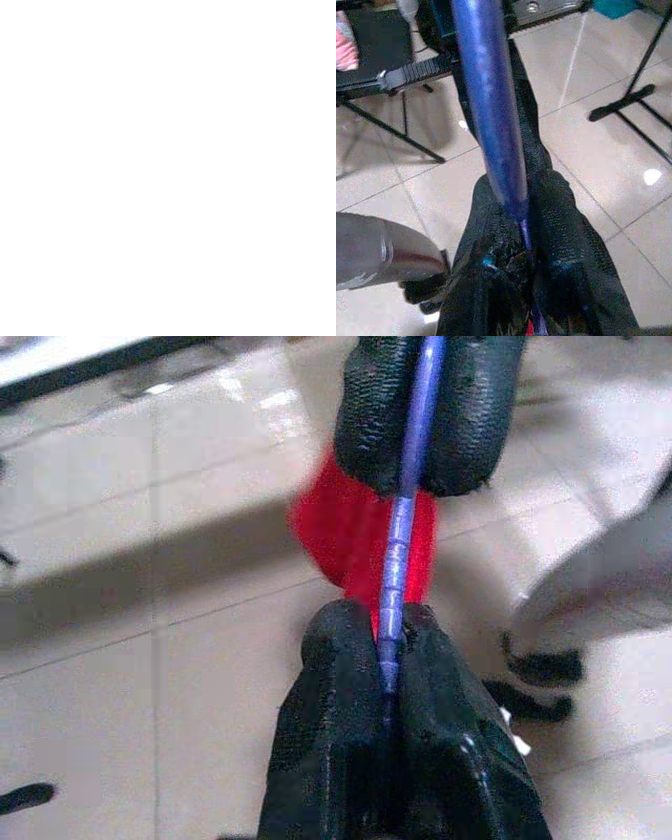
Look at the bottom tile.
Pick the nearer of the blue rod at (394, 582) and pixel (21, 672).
the blue rod at (394, 582)
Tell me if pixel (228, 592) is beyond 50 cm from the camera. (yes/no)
yes
